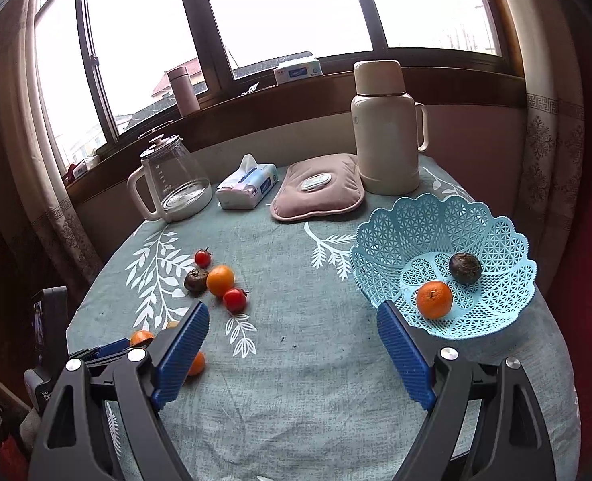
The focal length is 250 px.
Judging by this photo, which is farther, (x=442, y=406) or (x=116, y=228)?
(x=116, y=228)

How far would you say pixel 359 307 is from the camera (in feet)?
0.861

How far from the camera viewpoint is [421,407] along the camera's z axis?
0.514ft

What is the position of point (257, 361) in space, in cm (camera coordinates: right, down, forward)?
(-4.0, 12.9, 23.8)

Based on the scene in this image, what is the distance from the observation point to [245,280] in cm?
34.4

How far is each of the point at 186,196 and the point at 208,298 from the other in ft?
1.093

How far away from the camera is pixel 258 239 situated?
16.16 inches

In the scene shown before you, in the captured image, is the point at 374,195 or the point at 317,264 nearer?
the point at 317,264

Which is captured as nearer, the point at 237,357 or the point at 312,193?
the point at 237,357

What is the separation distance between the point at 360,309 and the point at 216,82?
2.690 feet

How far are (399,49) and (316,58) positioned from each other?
0.269 meters

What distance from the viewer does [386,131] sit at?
14.62 inches

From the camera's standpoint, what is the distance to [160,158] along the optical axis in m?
0.491

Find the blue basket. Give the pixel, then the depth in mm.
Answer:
(494, 232), 242 mm

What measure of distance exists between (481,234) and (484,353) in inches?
6.26

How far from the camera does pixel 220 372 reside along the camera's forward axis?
23.4 cm

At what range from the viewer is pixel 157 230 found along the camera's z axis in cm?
54.6

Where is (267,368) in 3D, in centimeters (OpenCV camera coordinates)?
(-2.8, 13.2, 22.9)
